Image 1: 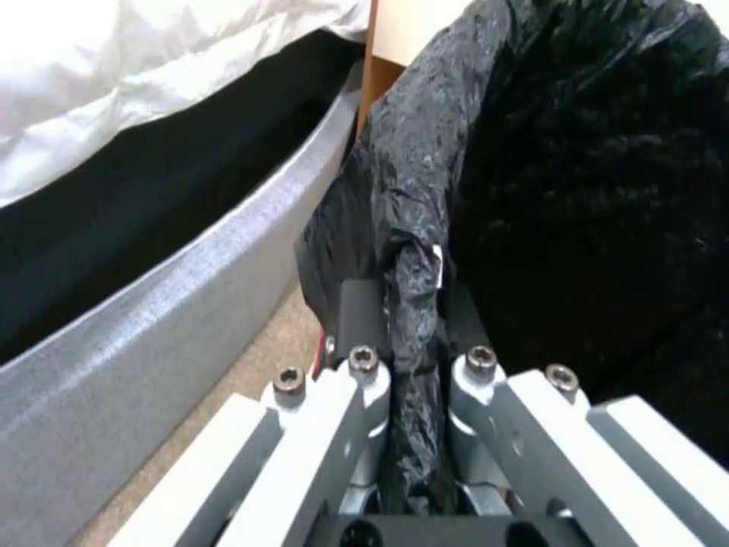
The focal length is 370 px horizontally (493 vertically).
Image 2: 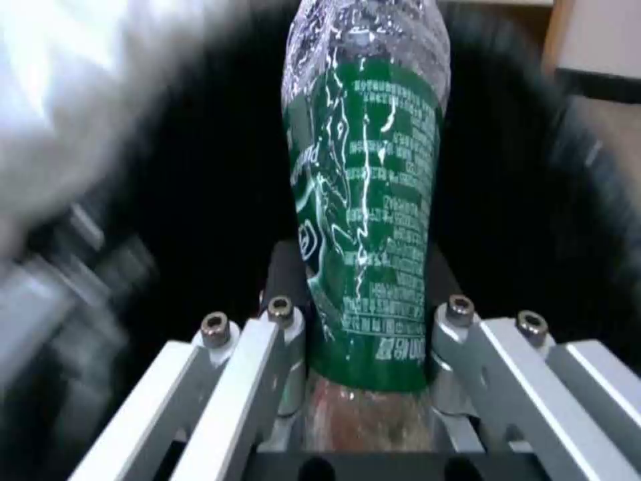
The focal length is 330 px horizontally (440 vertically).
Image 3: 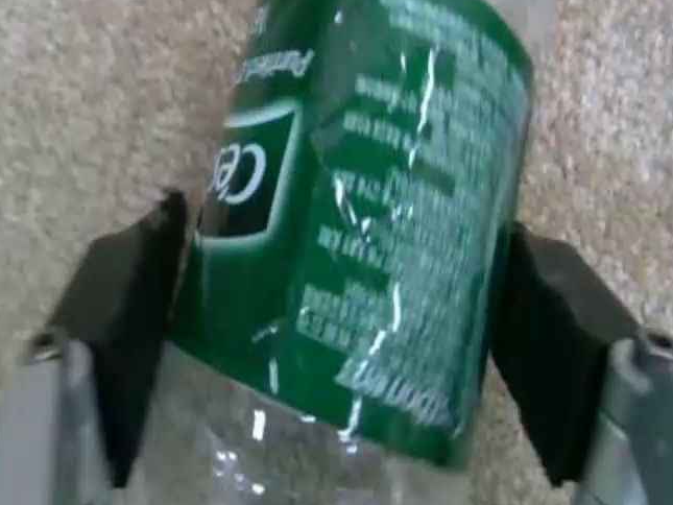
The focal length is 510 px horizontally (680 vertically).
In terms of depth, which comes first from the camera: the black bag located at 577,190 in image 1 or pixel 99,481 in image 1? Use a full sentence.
Checking the black bag located at 577,190 in image 1 against pixel 99,481 in image 1, the one with less depth is the black bag located at 577,190 in image 1.

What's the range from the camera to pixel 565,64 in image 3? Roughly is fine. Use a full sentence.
The distance between the lens and pixel 565,64 in image 3 is 0.15 m.

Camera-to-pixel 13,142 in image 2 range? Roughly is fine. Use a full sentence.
The image puts pixel 13,142 in image 2 at a depth of 0.33 m.

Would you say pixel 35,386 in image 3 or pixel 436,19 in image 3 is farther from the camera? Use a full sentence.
Comparing how far pixel 35,386 in image 3 and pixel 436,19 in image 3 are from the camera, the farther is pixel 436,19 in image 3.

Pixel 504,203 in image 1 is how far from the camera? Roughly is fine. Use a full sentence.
Pixel 504,203 in image 1 appears at a camera distance of 0.20 m.

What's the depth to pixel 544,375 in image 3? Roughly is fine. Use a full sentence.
The distance between the lens and pixel 544,375 in image 3 is 0.10 m.

